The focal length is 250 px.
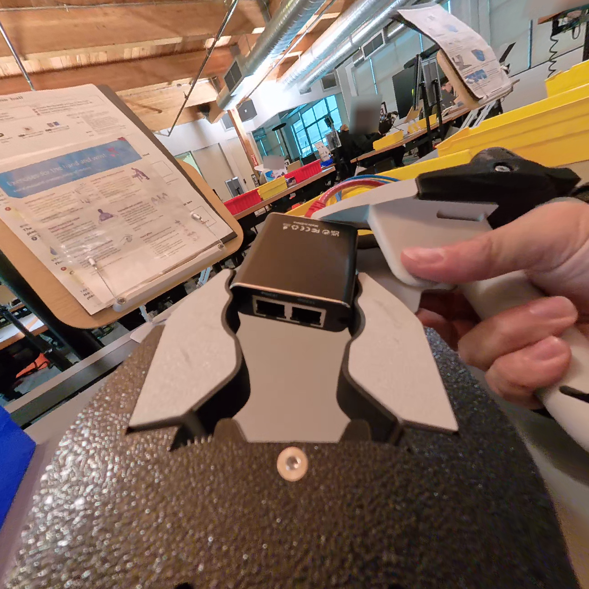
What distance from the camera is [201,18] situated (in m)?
3.688

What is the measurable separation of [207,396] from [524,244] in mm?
129

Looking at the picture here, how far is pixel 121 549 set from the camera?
0.039 m

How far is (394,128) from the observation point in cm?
328.6

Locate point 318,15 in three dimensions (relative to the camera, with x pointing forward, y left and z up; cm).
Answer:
(417.5, -40.2, 470.9)

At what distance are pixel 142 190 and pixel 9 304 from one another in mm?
1953

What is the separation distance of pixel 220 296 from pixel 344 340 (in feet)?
0.643

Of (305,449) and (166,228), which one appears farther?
(166,228)

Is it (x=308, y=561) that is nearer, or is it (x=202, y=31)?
(x=308, y=561)

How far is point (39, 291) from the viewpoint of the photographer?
1.188ft

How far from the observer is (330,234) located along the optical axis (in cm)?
13.0

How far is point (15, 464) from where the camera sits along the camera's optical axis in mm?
281

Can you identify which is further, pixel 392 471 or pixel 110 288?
pixel 110 288

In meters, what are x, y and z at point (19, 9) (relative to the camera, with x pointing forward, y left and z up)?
(2.611, 2.909, 3.013)

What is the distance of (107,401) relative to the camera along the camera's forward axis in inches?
2.53

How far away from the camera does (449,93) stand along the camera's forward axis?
3305mm

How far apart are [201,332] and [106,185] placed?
0.515m
